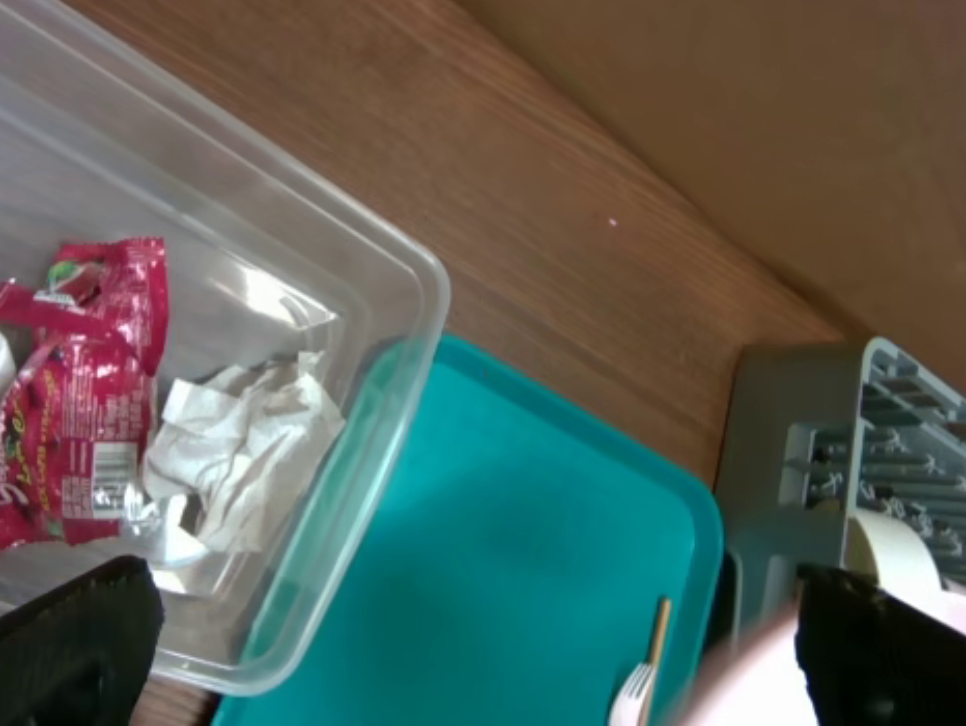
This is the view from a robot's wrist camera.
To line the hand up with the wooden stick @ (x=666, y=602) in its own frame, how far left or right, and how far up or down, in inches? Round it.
5 to the right / 11 down
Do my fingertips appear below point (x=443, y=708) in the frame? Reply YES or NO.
NO
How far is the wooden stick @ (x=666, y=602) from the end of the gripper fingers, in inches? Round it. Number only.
17
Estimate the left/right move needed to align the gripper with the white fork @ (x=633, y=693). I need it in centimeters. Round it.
10 to the right
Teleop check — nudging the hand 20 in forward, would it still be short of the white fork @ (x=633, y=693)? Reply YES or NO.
NO
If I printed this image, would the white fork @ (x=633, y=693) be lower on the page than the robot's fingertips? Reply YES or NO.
YES
